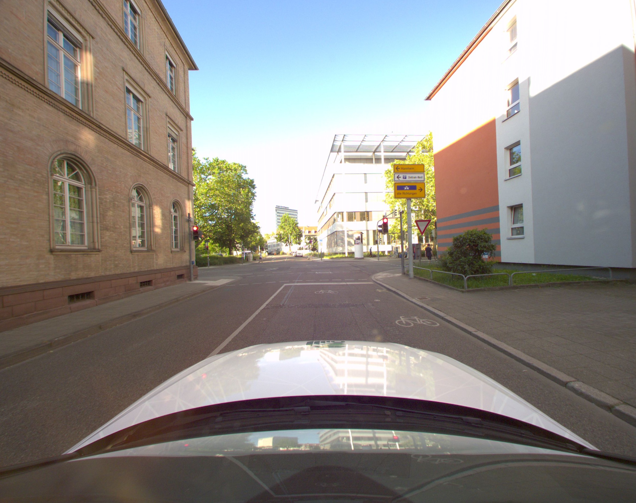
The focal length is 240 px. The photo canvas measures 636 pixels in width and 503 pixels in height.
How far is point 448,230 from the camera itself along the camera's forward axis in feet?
52.0

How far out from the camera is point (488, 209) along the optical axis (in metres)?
12.5

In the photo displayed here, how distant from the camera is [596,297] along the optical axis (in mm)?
5841

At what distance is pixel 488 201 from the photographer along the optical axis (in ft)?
41.0

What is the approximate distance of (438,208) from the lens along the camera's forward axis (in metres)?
16.9

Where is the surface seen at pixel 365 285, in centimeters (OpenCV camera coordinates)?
(194, 156, 1073)

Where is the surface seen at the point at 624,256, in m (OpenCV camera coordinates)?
(9.32, 0.18, 7.35)

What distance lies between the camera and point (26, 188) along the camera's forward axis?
5805mm

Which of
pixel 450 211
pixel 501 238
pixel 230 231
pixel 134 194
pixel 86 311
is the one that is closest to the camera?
pixel 86 311

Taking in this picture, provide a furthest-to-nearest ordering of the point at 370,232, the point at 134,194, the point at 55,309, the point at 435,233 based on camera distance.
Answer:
the point at 370,232 → the point at 435,233 → the point at 134,194 → the point at 55,309

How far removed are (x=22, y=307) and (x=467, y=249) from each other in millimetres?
12816

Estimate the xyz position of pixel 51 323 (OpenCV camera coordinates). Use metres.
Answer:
(-6.64, 1.77, 5.84)

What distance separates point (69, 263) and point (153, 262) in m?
4.07

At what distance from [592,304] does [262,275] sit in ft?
49.5

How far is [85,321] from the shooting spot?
19.3ft

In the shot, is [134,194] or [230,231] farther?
[230,231]

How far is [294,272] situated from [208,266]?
803 inches

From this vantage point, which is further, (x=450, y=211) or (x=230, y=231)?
(x=230, y=231)

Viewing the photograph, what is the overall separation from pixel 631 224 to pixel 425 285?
6.11m

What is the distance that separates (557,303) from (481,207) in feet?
28.7

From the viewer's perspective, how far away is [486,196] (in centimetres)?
1259

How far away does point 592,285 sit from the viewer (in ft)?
23.9

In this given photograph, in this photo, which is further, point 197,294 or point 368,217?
point 368,217
